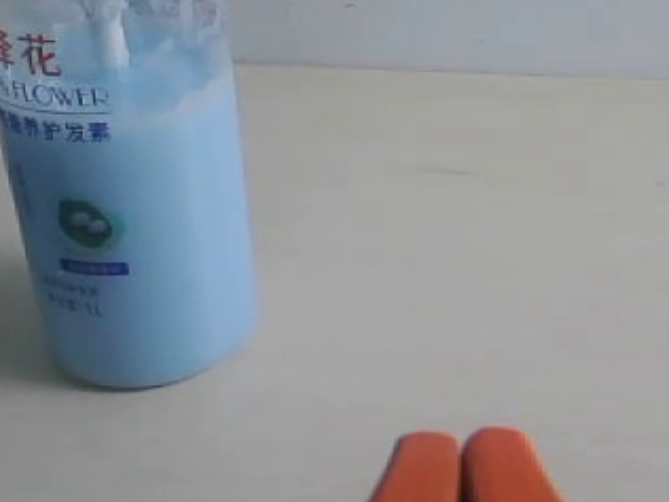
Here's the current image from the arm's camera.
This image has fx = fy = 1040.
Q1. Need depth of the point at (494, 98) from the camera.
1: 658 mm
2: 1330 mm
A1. 1: 658 mm

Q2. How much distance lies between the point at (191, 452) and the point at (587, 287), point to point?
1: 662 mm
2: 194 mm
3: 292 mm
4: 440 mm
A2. 2: 194 mm

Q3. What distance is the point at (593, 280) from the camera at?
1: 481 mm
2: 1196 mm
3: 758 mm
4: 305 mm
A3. 1: 481 mm

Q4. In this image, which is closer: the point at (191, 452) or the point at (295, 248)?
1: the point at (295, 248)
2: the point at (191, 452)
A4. 2: the point at (191, 452)

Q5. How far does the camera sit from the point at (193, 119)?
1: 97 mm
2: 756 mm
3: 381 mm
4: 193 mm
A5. 3: 381 mm

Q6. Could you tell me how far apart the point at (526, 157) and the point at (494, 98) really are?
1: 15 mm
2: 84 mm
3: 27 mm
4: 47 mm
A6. 2: 84 mm

